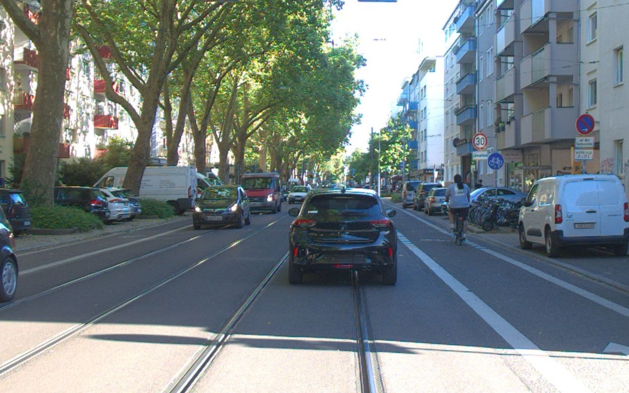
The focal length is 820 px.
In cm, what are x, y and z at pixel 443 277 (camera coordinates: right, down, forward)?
(219, 132, 1373)

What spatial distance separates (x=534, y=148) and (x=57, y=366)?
41.5 meters

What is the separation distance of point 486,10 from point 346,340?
181ft

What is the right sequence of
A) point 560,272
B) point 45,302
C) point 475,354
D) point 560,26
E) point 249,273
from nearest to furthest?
point 475,354 < point 45,302 < point 249,273 < point 560,272 < point 560,26

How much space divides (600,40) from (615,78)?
2.31 meters

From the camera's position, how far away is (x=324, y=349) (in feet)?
25.1

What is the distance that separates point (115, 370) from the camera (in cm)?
695

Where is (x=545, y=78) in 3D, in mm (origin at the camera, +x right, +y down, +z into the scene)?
(10821, -5247, 37416)

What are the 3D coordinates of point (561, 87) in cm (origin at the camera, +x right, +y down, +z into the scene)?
(1237, -522, 4003)

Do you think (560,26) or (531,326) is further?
(560,26)

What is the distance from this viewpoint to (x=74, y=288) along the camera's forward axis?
12455 millimetres

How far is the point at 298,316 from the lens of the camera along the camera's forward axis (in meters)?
9.58

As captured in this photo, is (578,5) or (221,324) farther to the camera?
(578,5)

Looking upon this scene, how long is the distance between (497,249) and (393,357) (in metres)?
13.6

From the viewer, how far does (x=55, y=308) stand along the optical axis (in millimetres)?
10573

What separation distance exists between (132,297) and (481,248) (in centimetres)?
1132

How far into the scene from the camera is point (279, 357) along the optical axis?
7333 mm

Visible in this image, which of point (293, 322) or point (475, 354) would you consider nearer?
point (475, 354)

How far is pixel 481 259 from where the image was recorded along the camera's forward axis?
17.1 meters

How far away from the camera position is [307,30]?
184 feet

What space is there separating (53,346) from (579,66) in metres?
32.9

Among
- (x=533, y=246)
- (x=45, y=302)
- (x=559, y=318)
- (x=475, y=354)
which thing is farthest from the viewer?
(x=533, y=246)

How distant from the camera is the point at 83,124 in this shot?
6779cm
